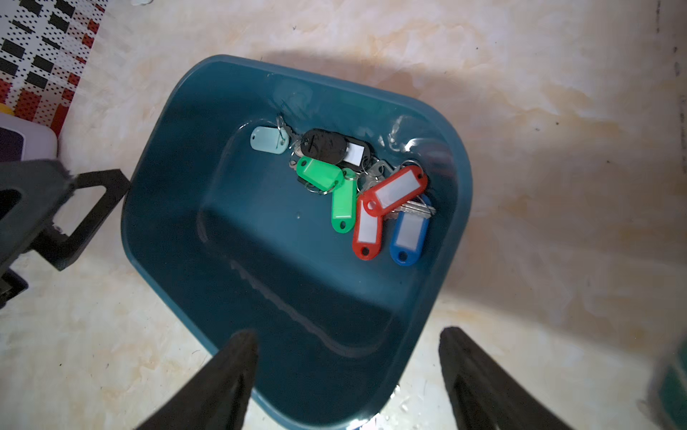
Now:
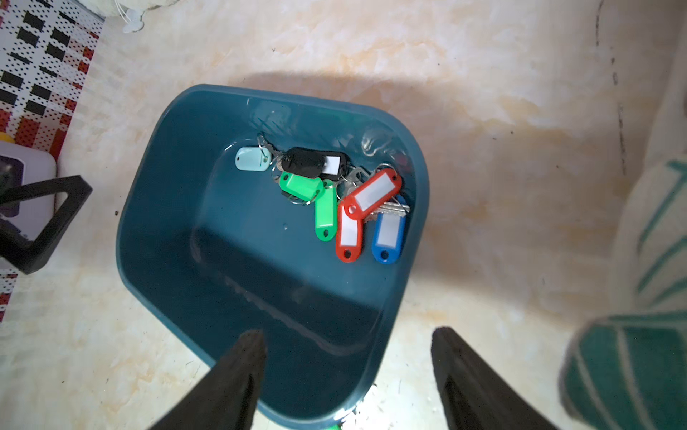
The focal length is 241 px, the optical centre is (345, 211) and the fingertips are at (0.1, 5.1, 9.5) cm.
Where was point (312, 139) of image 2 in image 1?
[335, 126]
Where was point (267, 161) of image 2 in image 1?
[285, 144]
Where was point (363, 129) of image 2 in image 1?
[392, 120]
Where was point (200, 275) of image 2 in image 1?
[205, 257]
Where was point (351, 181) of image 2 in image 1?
[373, 175]
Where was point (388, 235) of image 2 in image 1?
[408, 236]
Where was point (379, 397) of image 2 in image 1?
[402, 397]
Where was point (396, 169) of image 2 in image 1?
[423, 167]
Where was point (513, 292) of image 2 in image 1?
[553, 294]
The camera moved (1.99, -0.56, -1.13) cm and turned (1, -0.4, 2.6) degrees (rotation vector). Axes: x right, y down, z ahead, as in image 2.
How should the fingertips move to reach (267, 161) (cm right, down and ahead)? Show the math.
Match in image 1: (285, 144)
Lens distortion: small
Without the rotation = (285, 144) rotated by (-1, 0.4, -2.6) degrees = (284, 151)
Shift in x = 284 - 267 = 17 px
Pixels from centre = 284 - 345 = -61 px
Depth = (focal length · move right - pixels from centre · move ahead) / shift = (241 · 1.99 - (-61) · (-1.13)) / 17 = (479.59 - 68.93) / 17 = 410.66 / 17 = 24.2 cm
Right of the camera ≈ -7.9 cm
Down from the camera ≈ -4.7 cm
From the fingertips = (right, down, depth) - fingertips = (-7.9, -4.7, 24.2) - (0.1, 5.1, 9.5) = (-8.0, -9.8, 14.7) cm
Is that point where the fingertips would close? no
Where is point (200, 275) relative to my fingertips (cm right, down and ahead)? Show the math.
Match in image 1: (205, 257)
Lens distortion: small
Without the rotation = (205, 257) rotated by (-1, 0.4, -2.6) degrees = (209, 267)
Shift in x = 209 - 200 = 9 px, too small to triangulate
Depth by eye ≈ 23.6 cm
Right of the camera ≈ -14.3 cm
Down from the camera ≈ 5.9 cm
From the fingertips = (right, down, depth) - fingertips = (-14.3, 5.9, 23.6) - (0.1, 5.1, 9.5) = (-14.4, 0.8, 14.1) cm
Is that point where the fingertips would close? no
